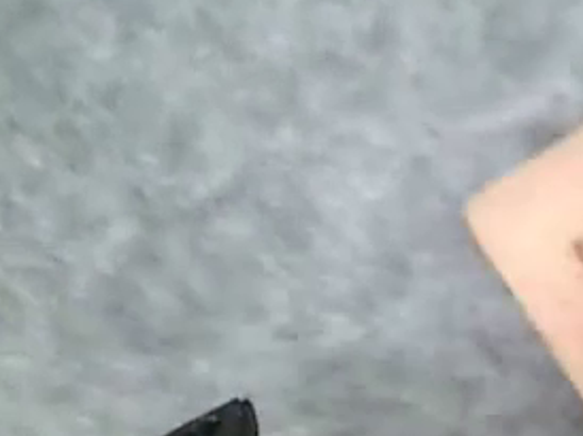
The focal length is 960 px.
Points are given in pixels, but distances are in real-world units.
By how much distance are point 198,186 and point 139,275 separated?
1.6 cm

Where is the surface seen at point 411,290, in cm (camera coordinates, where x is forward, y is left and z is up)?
(13.8, -1.7, -1.0)

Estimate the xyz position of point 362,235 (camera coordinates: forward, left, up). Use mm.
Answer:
(135, -10, -2)

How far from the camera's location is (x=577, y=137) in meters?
0.125

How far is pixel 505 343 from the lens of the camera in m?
0.141

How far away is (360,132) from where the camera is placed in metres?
0.129

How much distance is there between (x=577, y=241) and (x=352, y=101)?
0.037 meters

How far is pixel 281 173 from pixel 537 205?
0.114 ft

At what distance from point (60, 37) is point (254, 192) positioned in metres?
0.032

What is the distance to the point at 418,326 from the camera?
0.459 ft

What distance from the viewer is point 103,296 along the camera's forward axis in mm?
139

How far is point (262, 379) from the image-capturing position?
0.144m

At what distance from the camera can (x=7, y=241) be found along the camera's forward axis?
136 millimetres

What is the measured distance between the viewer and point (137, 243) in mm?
136

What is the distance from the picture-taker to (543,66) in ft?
0.411

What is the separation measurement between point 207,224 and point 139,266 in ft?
0.039

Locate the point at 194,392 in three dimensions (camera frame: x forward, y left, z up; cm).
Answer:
(14.5, 1.5, -2.7)
